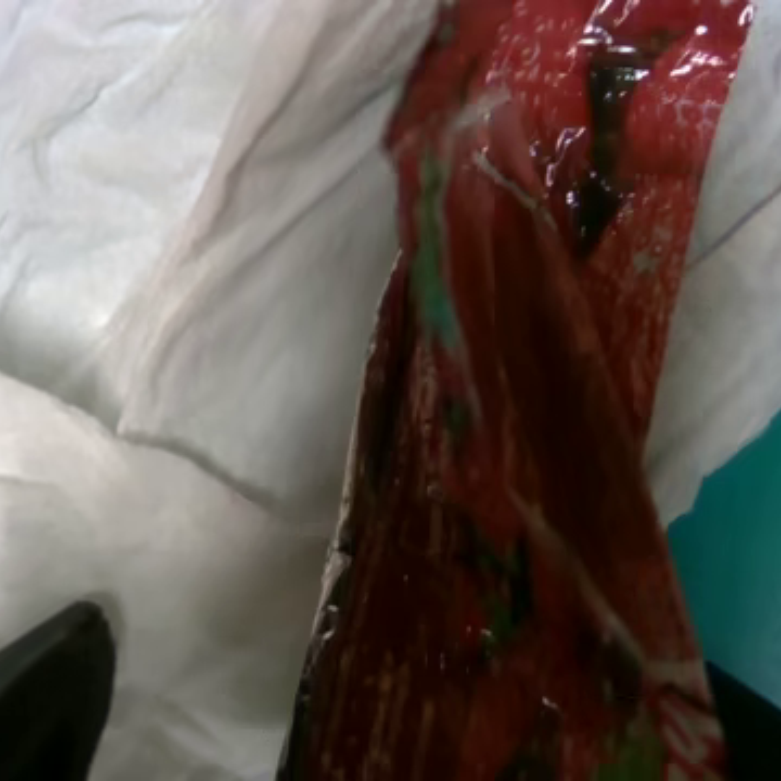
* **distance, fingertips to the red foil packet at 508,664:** 3.0 centimetres
